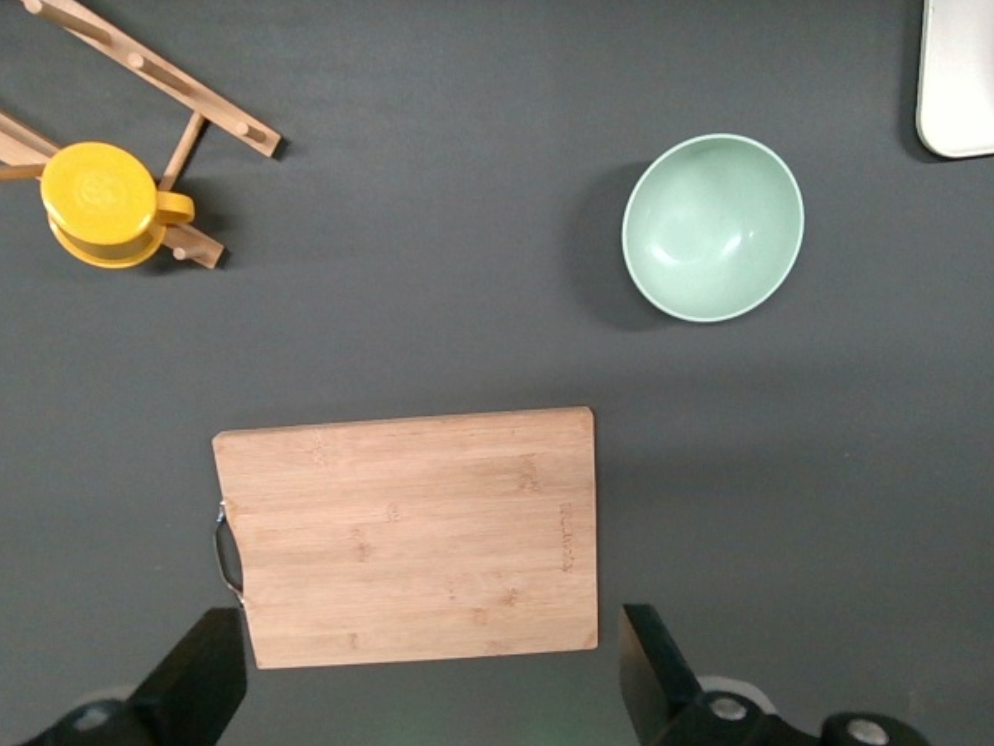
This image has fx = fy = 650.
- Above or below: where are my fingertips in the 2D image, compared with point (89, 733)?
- Above.
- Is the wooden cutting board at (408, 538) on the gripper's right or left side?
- Left.
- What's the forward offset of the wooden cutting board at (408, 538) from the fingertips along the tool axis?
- ~41.2 centimeters.
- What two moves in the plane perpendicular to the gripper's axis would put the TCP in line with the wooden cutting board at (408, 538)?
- 5.0 centimeters to the left, 9.6 centimeters down.
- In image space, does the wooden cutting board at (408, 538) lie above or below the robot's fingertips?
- Above.
